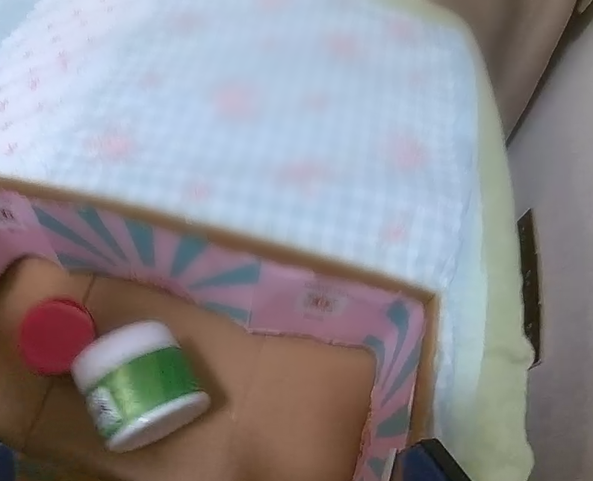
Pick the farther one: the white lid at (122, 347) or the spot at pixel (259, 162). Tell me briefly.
That's the spot at pixel (259, 162).

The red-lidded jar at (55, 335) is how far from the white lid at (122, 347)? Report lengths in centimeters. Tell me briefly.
I get 6.0 cm.

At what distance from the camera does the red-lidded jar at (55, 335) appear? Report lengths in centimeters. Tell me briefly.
Somewhere near 25.9 cm.

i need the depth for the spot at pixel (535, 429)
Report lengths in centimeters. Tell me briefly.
Estimated at 50.0 cm.

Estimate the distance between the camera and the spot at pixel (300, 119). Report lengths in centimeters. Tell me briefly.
Around 43.0 cm.

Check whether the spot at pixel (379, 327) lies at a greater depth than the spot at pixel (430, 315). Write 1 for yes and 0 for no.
1

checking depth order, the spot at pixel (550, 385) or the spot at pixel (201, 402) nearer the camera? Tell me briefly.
The spot at pixel (201, 402) is closest.

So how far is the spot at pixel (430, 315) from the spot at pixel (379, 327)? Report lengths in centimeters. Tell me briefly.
Approximately 5.1 cm.

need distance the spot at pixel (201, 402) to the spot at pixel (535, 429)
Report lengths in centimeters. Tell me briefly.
approx 46.8 cm

